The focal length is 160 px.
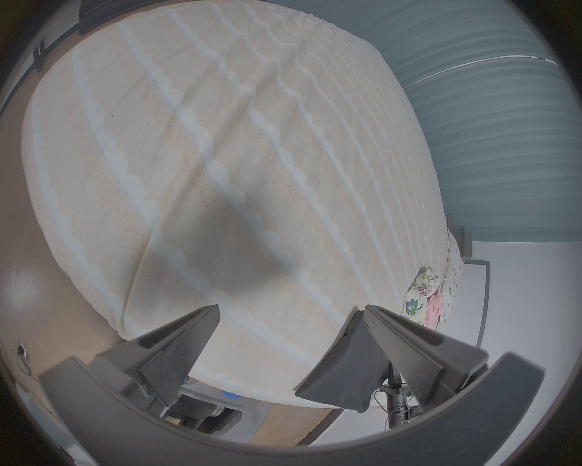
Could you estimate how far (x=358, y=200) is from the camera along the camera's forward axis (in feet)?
0.790

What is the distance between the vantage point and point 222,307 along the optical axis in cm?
13.2

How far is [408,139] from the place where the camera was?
45.5 cm

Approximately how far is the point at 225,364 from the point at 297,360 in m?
0.098

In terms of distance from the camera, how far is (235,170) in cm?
13.8

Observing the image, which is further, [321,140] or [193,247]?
[321,140]

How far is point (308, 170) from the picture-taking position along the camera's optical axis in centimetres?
18.7

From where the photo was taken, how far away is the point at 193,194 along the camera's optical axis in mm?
119

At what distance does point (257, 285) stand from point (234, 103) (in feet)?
0.636

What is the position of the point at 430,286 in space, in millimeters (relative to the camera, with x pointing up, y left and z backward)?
(-176, -466, -398)

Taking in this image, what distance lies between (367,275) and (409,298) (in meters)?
0.280

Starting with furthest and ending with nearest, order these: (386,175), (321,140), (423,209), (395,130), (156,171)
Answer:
(423,209) > (395,130) > (386,175) > (321,140) > (156,171)

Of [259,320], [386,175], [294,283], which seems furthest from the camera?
[386,175]

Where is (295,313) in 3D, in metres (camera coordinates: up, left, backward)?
(-0.096, -0.006, -0.175)

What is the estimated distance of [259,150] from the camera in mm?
151

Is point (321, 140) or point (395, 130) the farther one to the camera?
point (395, 130)

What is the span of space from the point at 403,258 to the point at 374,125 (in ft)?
1.111

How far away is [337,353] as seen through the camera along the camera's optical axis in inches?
7.83

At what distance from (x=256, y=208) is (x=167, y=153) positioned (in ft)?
0.316

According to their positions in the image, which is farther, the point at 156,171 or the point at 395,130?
the point at 395,130

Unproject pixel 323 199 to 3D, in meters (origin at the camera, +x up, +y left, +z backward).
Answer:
(0.044, -0.044, -0.199)

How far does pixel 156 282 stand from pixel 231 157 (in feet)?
0.421

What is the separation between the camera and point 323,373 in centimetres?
18.4
